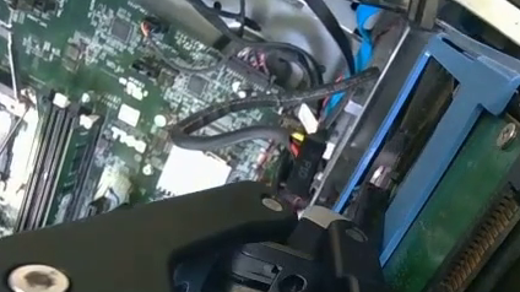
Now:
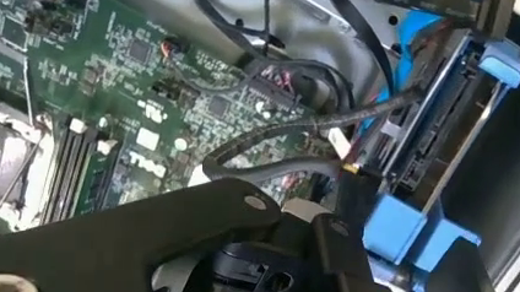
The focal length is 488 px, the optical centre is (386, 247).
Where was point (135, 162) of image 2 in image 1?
[117, 137]
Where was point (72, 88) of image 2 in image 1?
[56, 64]
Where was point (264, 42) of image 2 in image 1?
[240, 24]
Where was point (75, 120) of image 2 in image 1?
[58, 95]
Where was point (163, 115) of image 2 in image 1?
[144, 93]
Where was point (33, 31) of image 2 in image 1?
[17, 7]
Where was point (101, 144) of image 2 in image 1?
[83, 118]
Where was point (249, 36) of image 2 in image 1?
[226, 18]
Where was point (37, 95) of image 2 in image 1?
[21, 69]
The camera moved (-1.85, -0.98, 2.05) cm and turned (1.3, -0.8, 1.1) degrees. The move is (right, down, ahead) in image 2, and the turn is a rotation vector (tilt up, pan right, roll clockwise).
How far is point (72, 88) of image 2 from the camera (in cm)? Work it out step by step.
Match in image 1: (56, 64)
Lens distortion: too large to triangulate
Depth ≈ 32.8 cm
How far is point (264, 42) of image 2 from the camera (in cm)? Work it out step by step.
Match in image 1: (240, 24)
Lens distortion: small
Corrected for the turn = (240, 24) rotated by (-1.3, 0.8, -1.1) degrees = (245, 41)
Disparity in x = 245 - 264 = -19 px
Pixels from centre = 245 - 386 = -141 px
Depth = (focal length · move right - pixels from centre · move ahead) / disparity = (488 · (-1.85) - (-141) · 2.05) / (-19) = (-902.8 - (-289.05)) / (-19) = -613.75 / (-19) = 32.3 cm
